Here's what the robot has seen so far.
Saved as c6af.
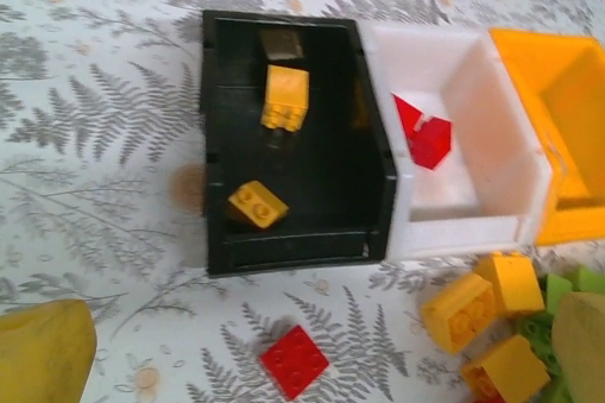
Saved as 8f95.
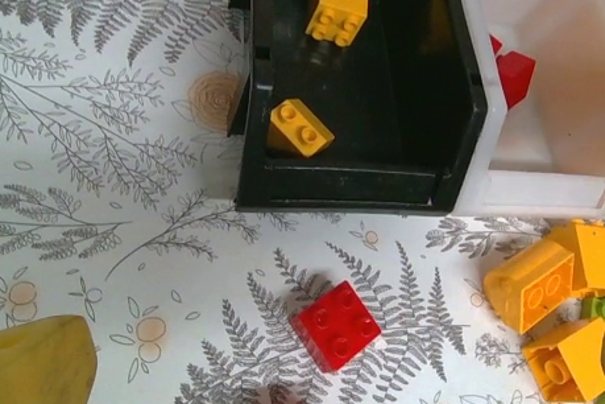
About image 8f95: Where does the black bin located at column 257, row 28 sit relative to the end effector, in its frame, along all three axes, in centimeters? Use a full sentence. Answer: The arm brings its fingertips to the black bin located at column 257, row 28 by translating the gripper 3.9 centimeters to the left, 1.9 centimeters up and 16.4 centimeters forward.
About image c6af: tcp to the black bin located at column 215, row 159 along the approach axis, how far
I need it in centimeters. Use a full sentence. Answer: The remaining forward travel before the fingers are even with the black bin located at column 215, row 159 is 17.3 centimeters.
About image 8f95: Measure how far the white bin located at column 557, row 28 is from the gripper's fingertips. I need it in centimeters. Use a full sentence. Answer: The Euclidean distance from the gripper fingertips to the white bin located at column 557, row 28 is 34.2 centimeters.
